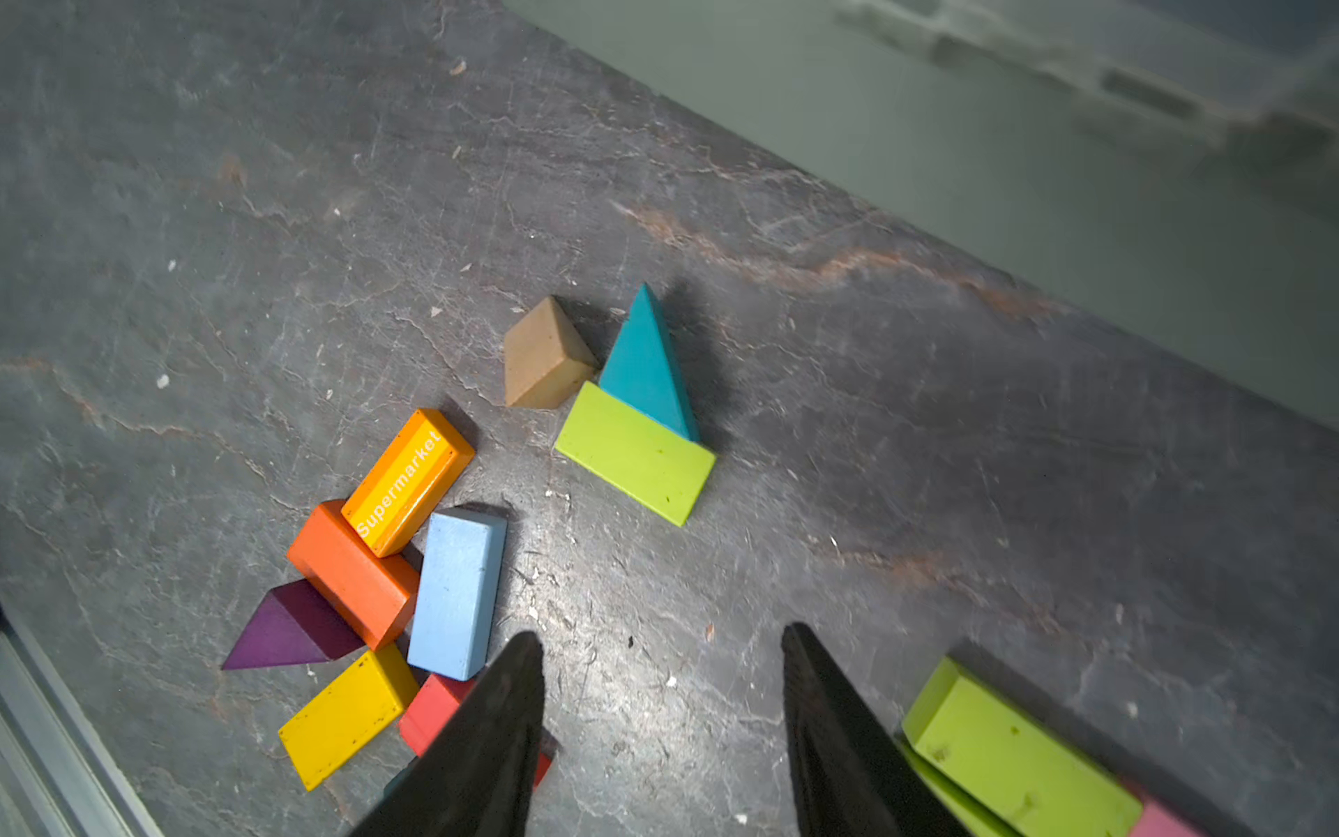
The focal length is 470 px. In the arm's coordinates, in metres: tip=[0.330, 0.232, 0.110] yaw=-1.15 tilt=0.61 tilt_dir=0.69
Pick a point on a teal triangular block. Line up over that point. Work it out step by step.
Teal triangular block: at (644, 379)
Spot straight below the gripper: (704, 570)
Offset right in the image ≈ -0.019 m
Offset up in the image ≈ 0.068 m
Image right, in the arm's axes = (cos(yaw), sin(yaw)) = (cos(-1.15), sin(-1.15)) = (0.408, -0.913)
Image up, in the arm's axes = (-sin(yaw), cos(yaw)) = (0.913, 0.408)
Move = offset right × image right + offset up × image up = -0.019 × (0.408, -0.913) + 0.068 × (0.913, 0.408) = (0.054, 0.045) m
New position = tip + move = (0.330, 0.232) + (0.054, 0.045) = (0.384, 0.277) m
Distance to move = √(0.054² + 0.045²) = 0.070 m
Already lined up (within 0.02 m)? 0.070 ≥ 0.02, so no
